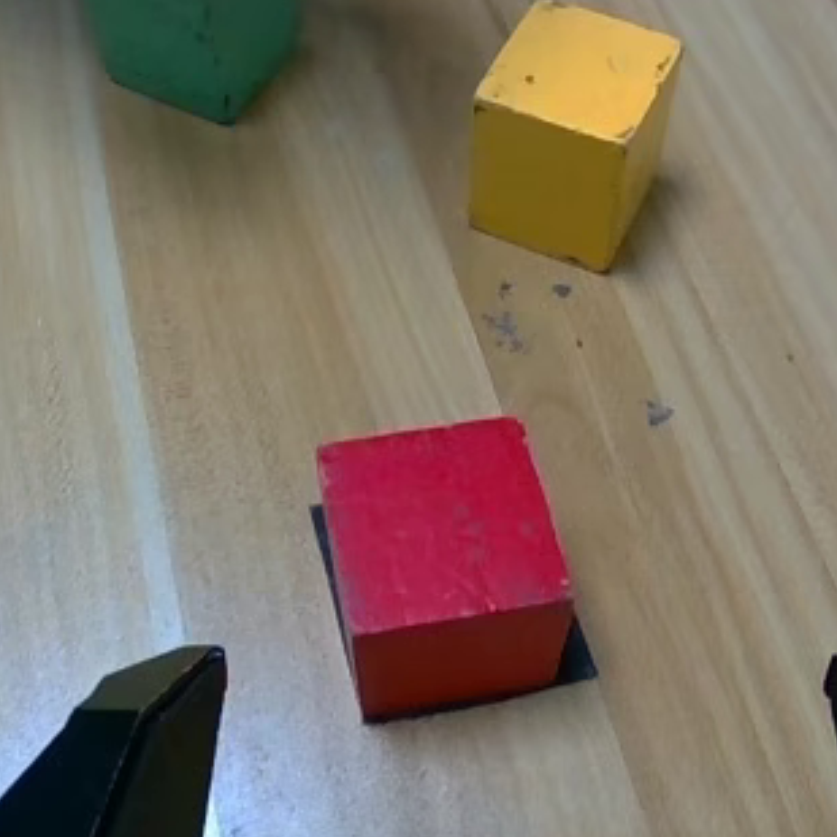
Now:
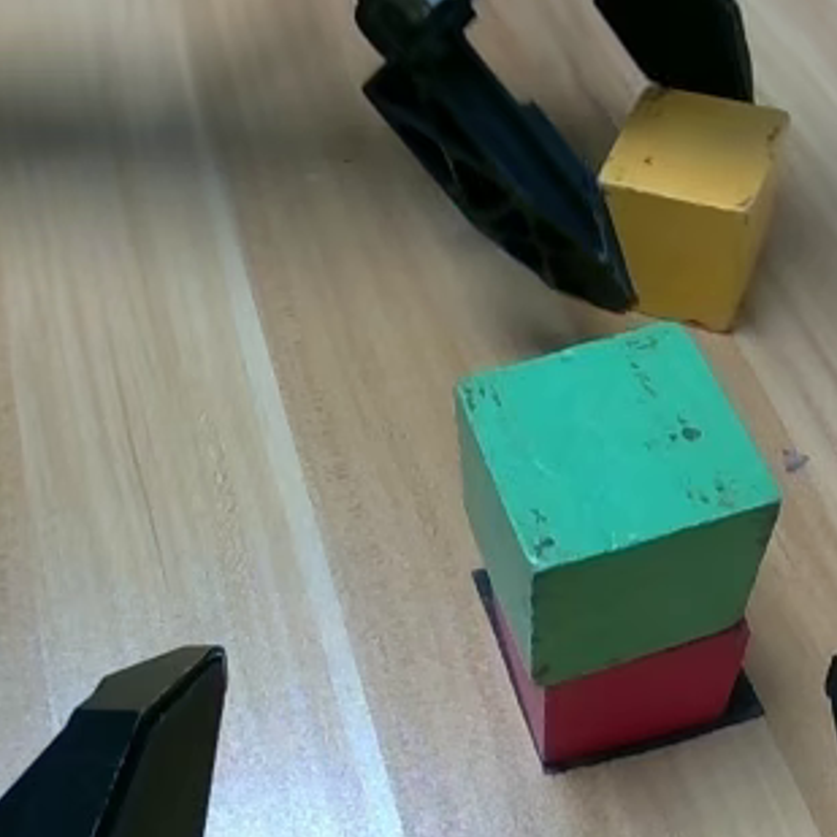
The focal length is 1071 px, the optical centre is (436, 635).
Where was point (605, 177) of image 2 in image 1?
[482, 92]
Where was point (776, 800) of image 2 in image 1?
[598, 766]
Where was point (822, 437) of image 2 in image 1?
[689, 391]
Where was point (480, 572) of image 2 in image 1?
[319, 510]
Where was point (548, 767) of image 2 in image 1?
[368, 719]
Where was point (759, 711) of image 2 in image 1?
[592, 672]
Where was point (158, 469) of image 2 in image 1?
out of view
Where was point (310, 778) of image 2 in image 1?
hidden
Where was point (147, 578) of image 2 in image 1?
out of view
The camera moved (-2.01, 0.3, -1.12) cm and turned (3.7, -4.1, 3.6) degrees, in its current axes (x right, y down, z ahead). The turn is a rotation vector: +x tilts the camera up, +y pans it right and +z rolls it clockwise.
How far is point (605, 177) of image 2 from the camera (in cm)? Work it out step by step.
In image 1: (482, 92)
Lens distortion: small
Corrected for the turn = (482, 92) rotated by (-3.7, 4.1, -3.6) degrees = (525, 170)
Disparity in x = 525 - 605 = -80 px
Pixels from centre = 525 - 436 = 89 px
Depth = (focal length * move right - pixels from centre * move ahead) / disparity = (1071 * (-2.01) - 89 * (-1.12)) / (-80) = (-2152.71 - (-99.68)) / (-80) = -2053.03 / (-80) = 25.7 cm
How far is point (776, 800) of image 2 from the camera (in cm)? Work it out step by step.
In image 1: (598, 766)
Lens distortion: small
Corrected for the turn = (598, 766) rotated by (-3.7, 4.1, -3.6) degrees = (690, 826)
Disparity in x = 690 - 776 = -86 px
Pixels from centre = 690 - 436 = 254 px
Depth = (focal length * move right - pixels from centre * move ahead) / disparity = (1071 * (-2.01) - 254 * (-1.12)) / (-86) = (-2152.71 - (-284.48)) / (-86) = -1868.23 / (-86) = 21.7 cm
